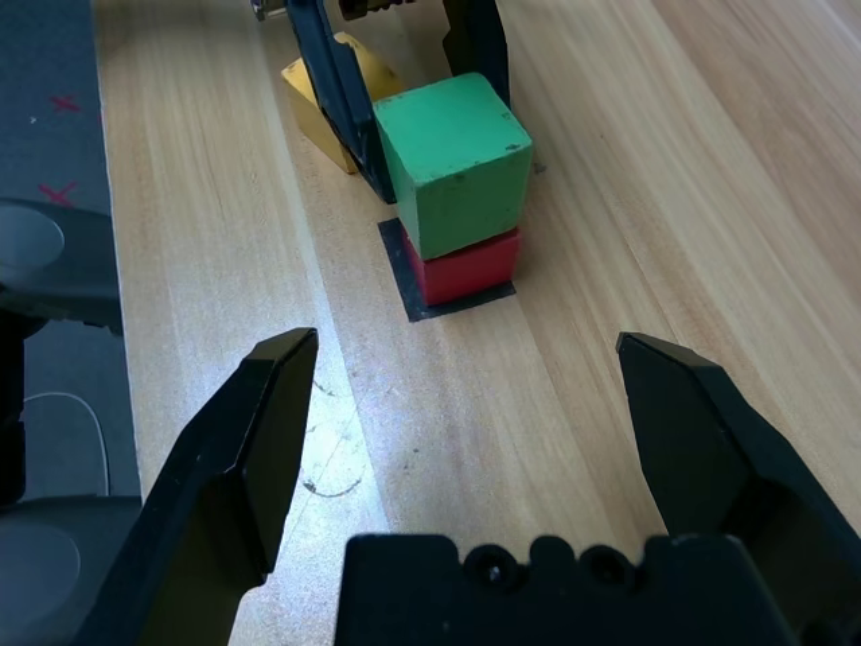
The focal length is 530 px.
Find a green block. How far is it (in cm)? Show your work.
Location: (451, 143)
Endpoints: (434, 82), (485, 239)
Size in pixels = sqrt((485 - 434)^2 + (239 - 82)^2) = 165 px
True size ≈ 5.9 cm
Depth = focal length * true size / size in pixels = 530 * 5.9 / 165 = 19.0 cm
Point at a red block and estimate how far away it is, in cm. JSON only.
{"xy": [464, 264], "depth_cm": 21.5}
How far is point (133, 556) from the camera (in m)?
0.066
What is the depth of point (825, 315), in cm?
22.1
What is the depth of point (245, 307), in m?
0.245
